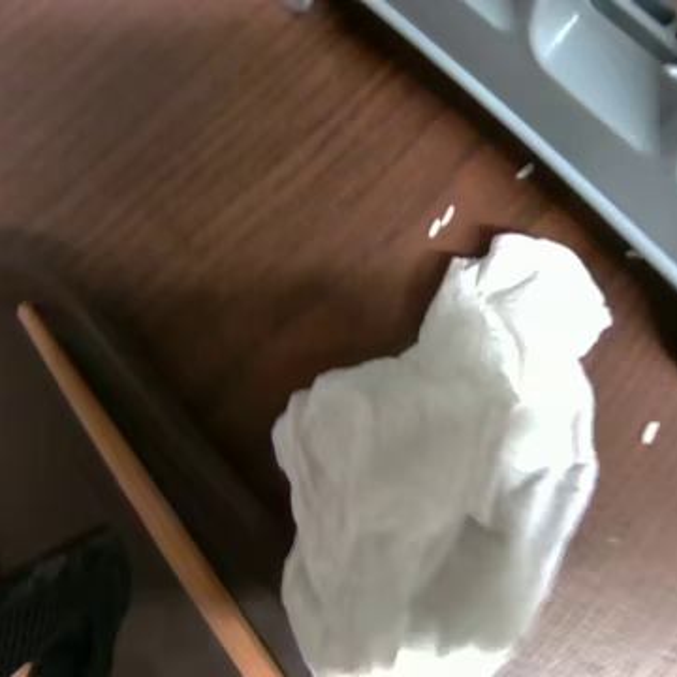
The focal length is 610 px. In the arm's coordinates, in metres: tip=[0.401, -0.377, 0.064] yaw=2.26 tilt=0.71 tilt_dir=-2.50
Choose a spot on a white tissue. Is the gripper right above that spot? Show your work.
White tissue: pixel (439, 461)
Where the gripper would land: (412, 539)
Offset right in the image ≈ 0.006 m
Offset up in the image ≈ 0.017 m
Image right, in the arm's axes = (cos(yaw), sin(yaw)) = (cos(2.26), sin(2.26)) = (-0.636, 0.772)
Image up, in the arm's axes = (-sin(yaw), cos(yaw)) = (-0.772, -0.636)
Move = offset right × image right + offset up × image up = 0.006 × (-0.636, 0.772) + 0.017 × (-0.772, -0.636) = (-0.017, -0.006) m
New position = tip + move = (0.401, -0.377) + (-0.017, -0.006) = (0.384, -0.383) m
Length of the move = √((-0.017)² + (-0.006)²) = 0.018 m
Lined up (within 0.02 m)? 0.018 < 0.02, so yes
